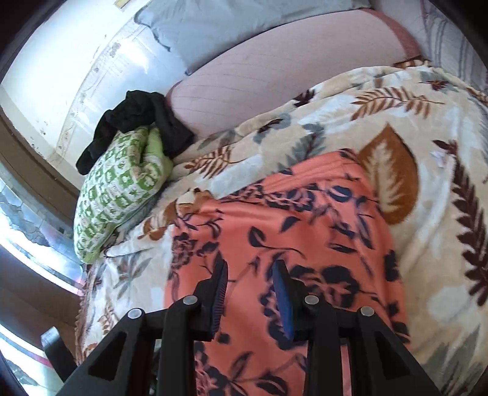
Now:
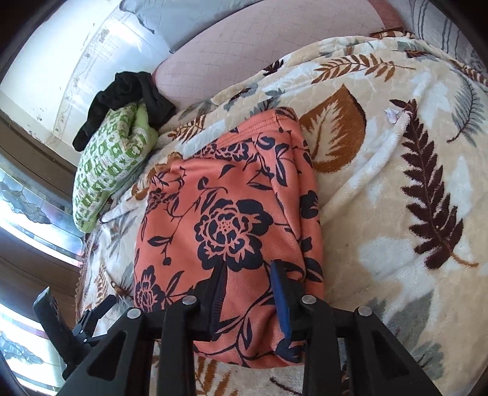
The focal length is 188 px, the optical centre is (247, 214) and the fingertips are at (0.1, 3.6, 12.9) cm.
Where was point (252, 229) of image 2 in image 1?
[342, 302]
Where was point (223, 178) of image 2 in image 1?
[287, 234]
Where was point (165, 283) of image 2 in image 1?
[225, 365]
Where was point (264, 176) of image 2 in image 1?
[342, 235]
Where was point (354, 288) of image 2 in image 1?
[425, 337]
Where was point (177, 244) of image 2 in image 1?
[234, 317]
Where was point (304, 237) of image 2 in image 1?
[390, 301]
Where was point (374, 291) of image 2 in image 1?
[441, 336]
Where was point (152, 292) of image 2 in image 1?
[207, 375]
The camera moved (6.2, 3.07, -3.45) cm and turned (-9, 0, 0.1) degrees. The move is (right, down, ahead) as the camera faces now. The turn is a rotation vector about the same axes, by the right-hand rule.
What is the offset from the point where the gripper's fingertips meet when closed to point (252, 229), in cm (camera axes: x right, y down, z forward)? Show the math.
Match in image 1: (342, 302)
Lens distortion: too large to triangulate
Depth ≈ 14.6 cm
Right of the camera = (x − centre x) × depth ÷ focal length = (252 − 247) × 14.6 ÷ 188 = 0.4 cm
Down from the camera = (y − centre y) × depth ÷ focal length = (229 − 214) × 14.6 ÷ 188 = 1.2 cm
Offset = (right, down, depth) − fingertips = (0.4, 1.2, 14.6) − (0.1, 3.6, 12.9) = (0.3, -2.4, 1.7) cm
Between the fingers? no
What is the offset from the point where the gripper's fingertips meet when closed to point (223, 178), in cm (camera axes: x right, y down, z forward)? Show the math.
Match in image 1: (287, 234)
Lens distortion: small
Corrected for the turn = (287, 234) rotated by (9, 0, -0.1) degrees = (287, 204)
Shift in x = 287 − 223 = 64 px
Pixels from centre = 287 − 247 = 40 px
Depth = (focal length × move right − pixels from centre × move ahead) ÷ shift = (188 × 6.2 − 40 × (-3.45)) ÷ 64 = (1165.6 − (-138)) ÷ 64 = 1303.6 ÷ 64 = 20.4 cm
Right of the camera ≈ -2.7 cm
Down from the camera ≈ -4.1 cm
Offset = (right, down, depth) − fingertips = (-2.7, -4.1, 20.4) − (0.1, 3.6, 12.9) = (-2.8, -7.7, 7.5) cm
Between the fingers? no
